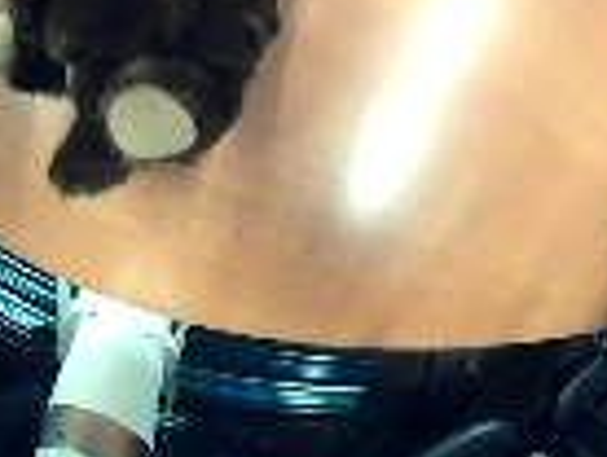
Please determine how far apart the point at (182, 309) and the point at (332, 279) are. (Unit: meters) Leave out the unit. 0.135
how far away is the point at (169, 138) from the camera in this shot
(Unit: meters) Leave out the unit. 0.140
Which lies at a shorter distance from the camera: the point at (332, 279) or the point at (552, 336)? point at (332, 279)
Camera distance of the point at (455, 72)? (Unit: meters) Leave out the unit. 0.241
How distant is the point at (596, 94) from the point at (455, 72)? (Unit: meters) Leave out the unit. 0.225
How far is the point at (129, 199) from where the picture was taken? (Unit: meters) Leave out the unit. 0.256
What depth does the camera see the point at (182, 309) at? (Unit: meters) Leave out the unit. 0.301
